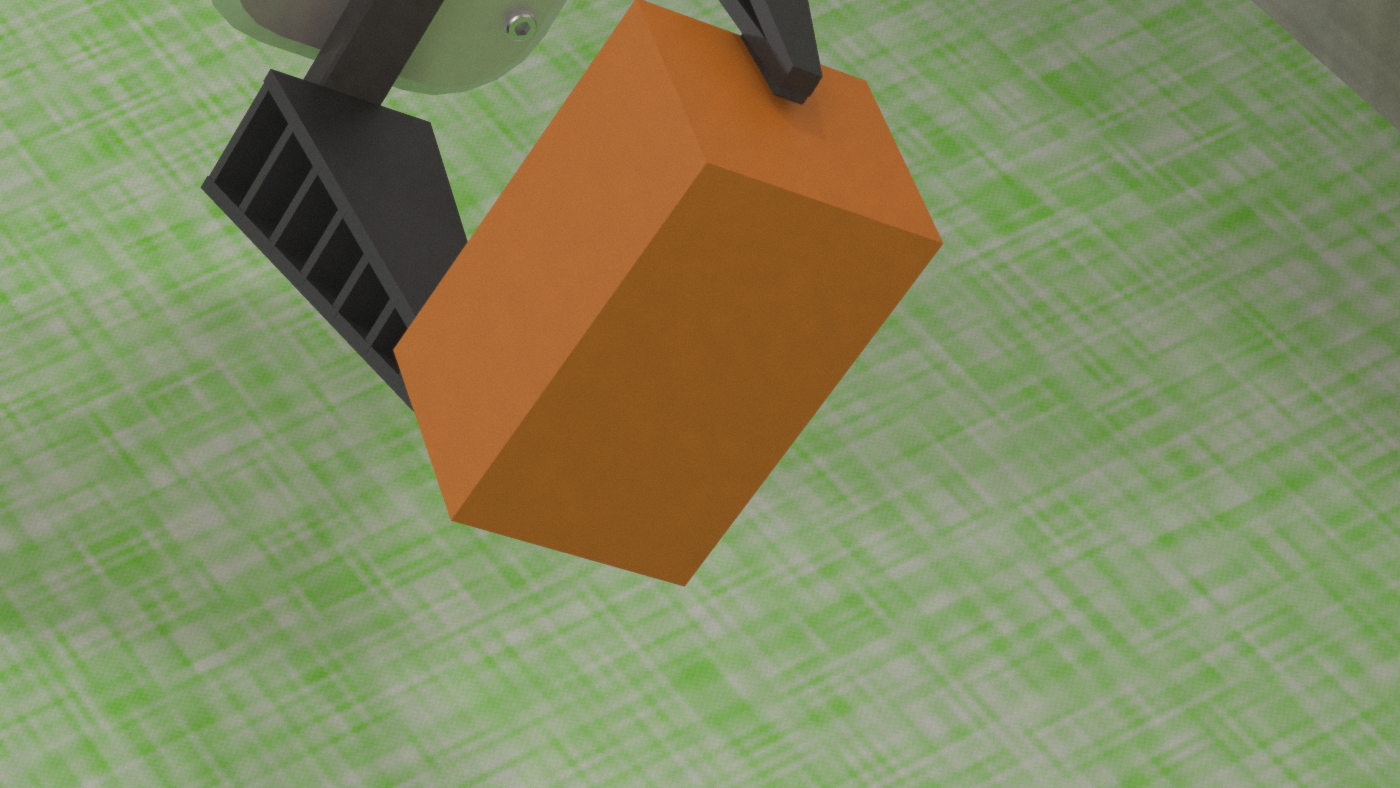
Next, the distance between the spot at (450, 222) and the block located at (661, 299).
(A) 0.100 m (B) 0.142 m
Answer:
(A) 0.100 m
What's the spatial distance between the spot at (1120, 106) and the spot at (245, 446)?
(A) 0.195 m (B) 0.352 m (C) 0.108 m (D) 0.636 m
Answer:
(A) 0.195 m
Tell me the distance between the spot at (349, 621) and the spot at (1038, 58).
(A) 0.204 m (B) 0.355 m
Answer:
(A) 0.204 m
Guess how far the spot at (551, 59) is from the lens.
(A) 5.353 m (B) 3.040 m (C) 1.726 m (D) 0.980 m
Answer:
(D) 0.980 m
